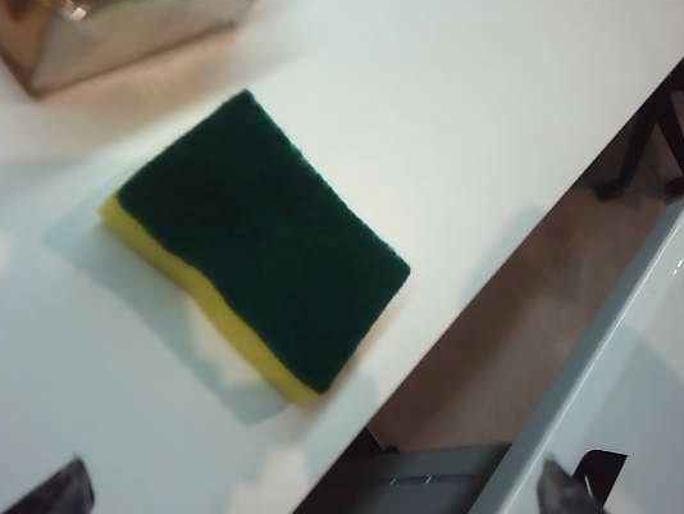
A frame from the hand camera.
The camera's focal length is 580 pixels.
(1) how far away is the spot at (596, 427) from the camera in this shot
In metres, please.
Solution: 0.329
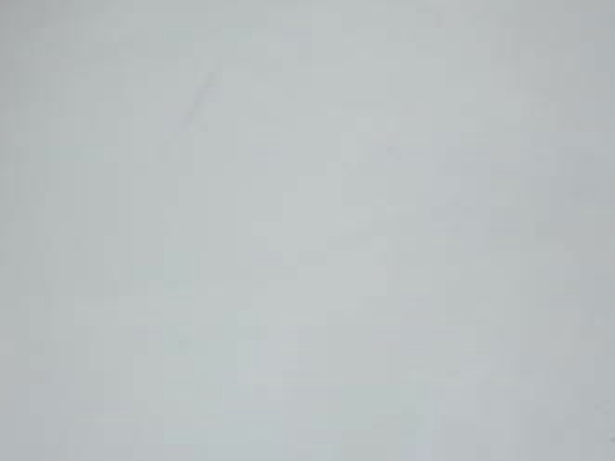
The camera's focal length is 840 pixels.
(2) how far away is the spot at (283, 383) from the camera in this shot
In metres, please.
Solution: 0.248
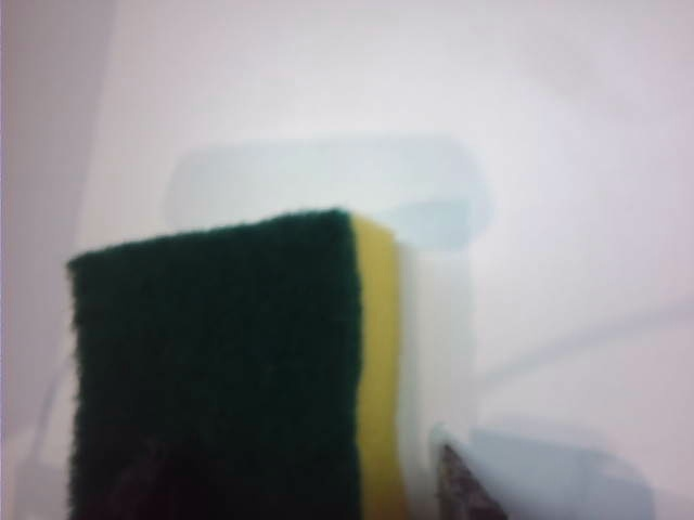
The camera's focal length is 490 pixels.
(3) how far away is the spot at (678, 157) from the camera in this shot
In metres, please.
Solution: 0.097
